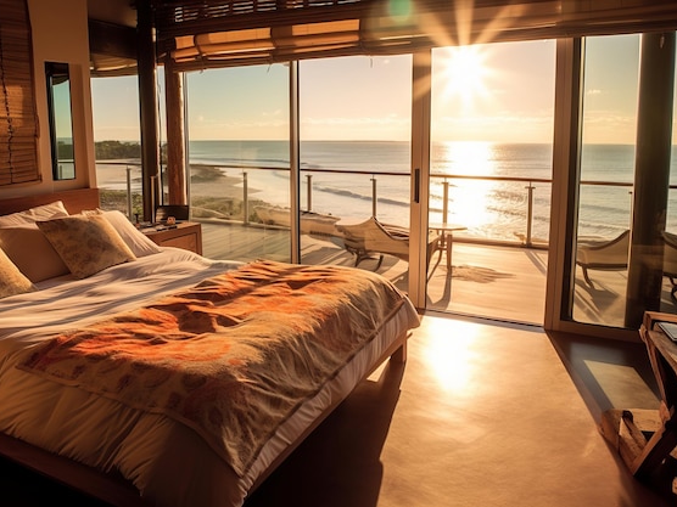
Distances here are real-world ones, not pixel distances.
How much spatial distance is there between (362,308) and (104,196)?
9.63 feet

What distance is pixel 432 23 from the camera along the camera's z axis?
444cm

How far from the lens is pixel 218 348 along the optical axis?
92.1 inches

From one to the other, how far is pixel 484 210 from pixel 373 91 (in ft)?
8.77

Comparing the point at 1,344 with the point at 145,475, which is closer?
the point at 145,475

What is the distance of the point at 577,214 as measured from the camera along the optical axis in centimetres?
443

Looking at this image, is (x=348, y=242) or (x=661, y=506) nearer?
(x=661, y=506)

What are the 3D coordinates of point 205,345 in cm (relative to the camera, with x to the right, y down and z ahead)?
(-50, 35, 238)

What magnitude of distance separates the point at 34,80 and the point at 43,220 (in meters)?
1.07

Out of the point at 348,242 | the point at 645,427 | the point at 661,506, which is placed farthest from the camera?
the point at 348,242

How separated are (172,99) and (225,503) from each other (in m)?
4.49

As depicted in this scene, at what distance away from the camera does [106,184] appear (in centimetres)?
526

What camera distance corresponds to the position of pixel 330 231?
5.80 m

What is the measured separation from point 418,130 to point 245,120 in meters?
1.67

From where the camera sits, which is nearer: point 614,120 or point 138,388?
point 138,388

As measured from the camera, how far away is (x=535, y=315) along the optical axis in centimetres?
493

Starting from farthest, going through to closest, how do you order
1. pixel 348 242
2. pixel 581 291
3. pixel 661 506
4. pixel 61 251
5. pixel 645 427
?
pixel 348 242, pixel 581 291, pixel 61 251, pixel 645 427, pixel 661 506

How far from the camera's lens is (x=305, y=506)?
243 centimetres

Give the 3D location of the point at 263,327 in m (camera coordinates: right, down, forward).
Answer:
(-0.30, 0.30, 2.57)

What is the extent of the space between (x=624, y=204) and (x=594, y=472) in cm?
214

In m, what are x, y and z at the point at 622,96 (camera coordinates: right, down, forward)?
(1.83, -1.01, 4.14)

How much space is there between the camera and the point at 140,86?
17.9 ft

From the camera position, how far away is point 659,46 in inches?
156
